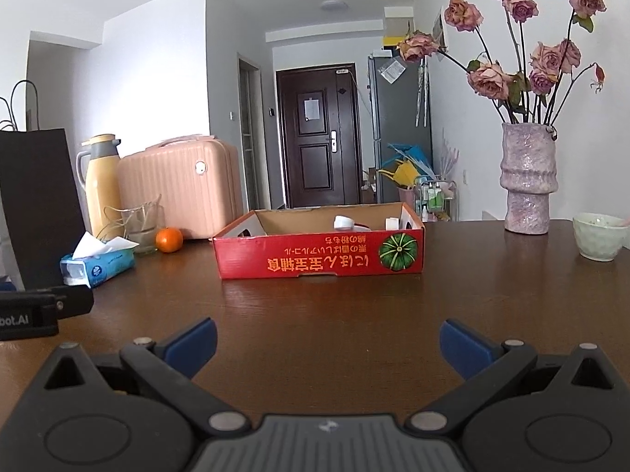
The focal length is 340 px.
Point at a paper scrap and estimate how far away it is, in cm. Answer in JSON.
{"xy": [89, 247], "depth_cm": 51.6}
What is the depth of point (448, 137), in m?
2.391
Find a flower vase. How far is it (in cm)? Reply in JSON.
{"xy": [529, 151], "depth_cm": 60.7}
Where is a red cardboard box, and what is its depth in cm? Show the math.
Location: (291, 242)
Opposite edges: (214, 247), (423, 237)
Span in pixels = sqrt((423 - 214)**2 + (247 - 237)**2) = 209 px
Actual span ~ 32.3 cm
Depth = focal length * actual span / span in pixels = 340 * 32.3 / 209 = 52.5 cm
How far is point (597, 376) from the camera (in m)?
0.063
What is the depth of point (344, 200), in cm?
512.3
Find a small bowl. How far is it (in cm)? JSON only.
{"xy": [598, 236], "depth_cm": 45.4}
